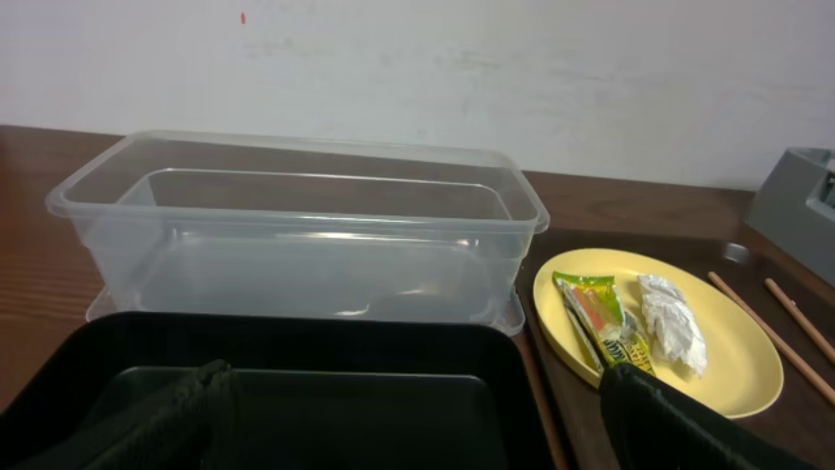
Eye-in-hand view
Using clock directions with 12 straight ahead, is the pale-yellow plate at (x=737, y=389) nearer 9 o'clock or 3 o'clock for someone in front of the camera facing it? 9 o'clock
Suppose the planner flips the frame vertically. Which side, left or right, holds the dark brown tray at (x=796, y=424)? right
